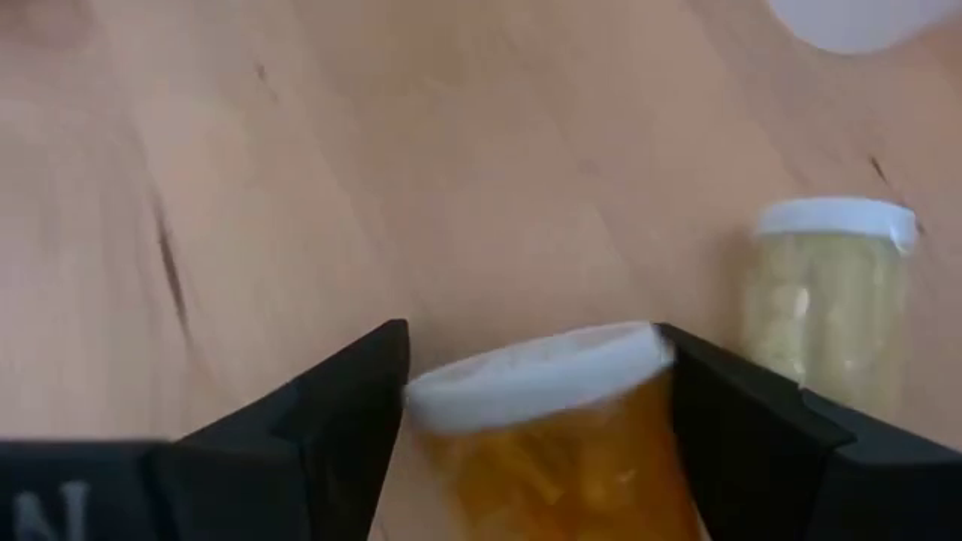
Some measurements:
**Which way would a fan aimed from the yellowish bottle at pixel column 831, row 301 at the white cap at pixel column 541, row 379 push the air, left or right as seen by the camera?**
Left

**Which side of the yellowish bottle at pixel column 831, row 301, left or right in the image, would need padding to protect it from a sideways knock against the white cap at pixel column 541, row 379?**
Left

